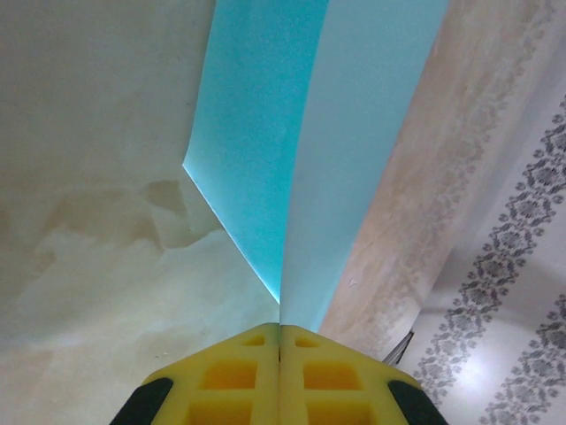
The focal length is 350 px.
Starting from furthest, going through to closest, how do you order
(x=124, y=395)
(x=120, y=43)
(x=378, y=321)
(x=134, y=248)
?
1. (x=378, y=321)
2. (x=124, y=395)
3. (x=134, y=248)
4. (x=120, y=43)

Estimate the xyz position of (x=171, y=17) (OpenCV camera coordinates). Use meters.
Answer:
(-0.021, -0.039, 0.068)

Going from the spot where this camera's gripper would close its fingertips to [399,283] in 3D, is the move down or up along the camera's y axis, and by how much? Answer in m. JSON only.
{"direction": "down", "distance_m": 0.038}

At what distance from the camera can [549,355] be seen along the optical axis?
57.6 centimetres

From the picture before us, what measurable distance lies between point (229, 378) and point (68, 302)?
0.133ft

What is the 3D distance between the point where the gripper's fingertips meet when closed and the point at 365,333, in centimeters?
28.2

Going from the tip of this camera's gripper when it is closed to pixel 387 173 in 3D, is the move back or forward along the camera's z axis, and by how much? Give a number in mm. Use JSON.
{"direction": "forward", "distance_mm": 103}

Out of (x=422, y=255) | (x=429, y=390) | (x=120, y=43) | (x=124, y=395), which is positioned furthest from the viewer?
(x=429, y=390)

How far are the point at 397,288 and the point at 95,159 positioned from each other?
0.352 m

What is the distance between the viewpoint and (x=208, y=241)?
105mm

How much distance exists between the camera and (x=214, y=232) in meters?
0.106

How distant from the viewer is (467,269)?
645 millimetres

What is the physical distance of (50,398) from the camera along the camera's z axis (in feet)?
0.283

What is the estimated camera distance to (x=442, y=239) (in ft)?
1.525

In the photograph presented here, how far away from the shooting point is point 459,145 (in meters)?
0.301

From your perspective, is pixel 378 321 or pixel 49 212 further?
pixel 378 321

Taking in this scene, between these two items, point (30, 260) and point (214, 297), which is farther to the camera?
point (214, 297)

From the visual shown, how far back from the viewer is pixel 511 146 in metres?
0.587

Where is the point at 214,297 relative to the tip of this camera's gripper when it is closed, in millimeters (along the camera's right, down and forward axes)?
(-23, -6, 27)

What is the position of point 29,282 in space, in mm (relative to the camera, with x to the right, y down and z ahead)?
(-50, 13, 70)

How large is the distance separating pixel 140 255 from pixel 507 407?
76.8 centimetres

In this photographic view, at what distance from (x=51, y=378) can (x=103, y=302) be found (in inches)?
0.86

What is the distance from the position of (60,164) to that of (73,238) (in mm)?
17

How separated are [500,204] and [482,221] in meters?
0.042

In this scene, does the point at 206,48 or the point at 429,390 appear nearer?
the point at 206,48

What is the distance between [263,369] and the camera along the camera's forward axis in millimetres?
67

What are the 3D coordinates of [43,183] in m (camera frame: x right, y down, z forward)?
(-0.043, -0.006, 0.064)
